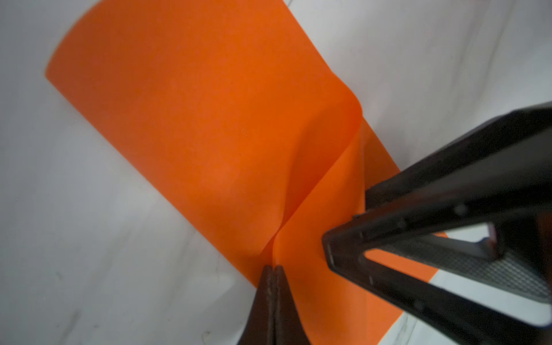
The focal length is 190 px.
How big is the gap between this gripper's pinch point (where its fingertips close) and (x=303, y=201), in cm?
3.9

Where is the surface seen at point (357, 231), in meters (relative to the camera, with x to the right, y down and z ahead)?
(0.031, 0.022, 0.072)

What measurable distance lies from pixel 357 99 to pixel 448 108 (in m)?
0.064

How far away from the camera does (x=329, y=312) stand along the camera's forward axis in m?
0.103

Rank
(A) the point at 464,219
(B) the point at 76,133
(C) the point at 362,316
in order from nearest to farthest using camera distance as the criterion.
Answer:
1. (A) the point at 464,219
2. (B) the point at 76,133
3. (C) the point at 362,316

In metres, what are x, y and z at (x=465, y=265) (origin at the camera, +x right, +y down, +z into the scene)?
(0.081, 0.038, 0.081)

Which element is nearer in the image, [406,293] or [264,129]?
[406,293]

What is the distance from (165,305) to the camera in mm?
88

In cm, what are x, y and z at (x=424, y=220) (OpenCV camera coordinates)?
(4.5, 1.5, 5.7)

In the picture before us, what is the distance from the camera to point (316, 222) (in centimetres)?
10.0

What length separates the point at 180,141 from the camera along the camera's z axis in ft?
0.280

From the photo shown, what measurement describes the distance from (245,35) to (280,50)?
17mm

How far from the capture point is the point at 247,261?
95 mm

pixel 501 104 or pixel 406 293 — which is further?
pixel 501 104

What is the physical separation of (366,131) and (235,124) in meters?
0.070

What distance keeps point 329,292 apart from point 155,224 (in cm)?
9.2

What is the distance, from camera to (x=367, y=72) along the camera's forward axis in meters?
0.105

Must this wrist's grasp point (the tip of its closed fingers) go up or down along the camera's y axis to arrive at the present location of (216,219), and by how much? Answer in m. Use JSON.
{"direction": "up", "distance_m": 0.028}

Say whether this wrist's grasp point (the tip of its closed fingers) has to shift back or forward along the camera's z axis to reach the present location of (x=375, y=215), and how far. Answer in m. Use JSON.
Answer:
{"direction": "back", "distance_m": 0.026}

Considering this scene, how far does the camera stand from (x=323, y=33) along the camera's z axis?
9.9cm

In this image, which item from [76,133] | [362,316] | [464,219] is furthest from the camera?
[362,316]

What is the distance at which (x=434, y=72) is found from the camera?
0.376 ft

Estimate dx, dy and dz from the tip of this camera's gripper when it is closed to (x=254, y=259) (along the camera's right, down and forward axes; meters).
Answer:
(-0.009, -0.009, 0.001)

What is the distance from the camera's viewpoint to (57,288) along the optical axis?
0.078 m

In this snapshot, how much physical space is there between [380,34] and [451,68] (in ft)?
0.172

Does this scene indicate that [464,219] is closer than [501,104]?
Yes

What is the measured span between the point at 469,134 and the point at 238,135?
95mm
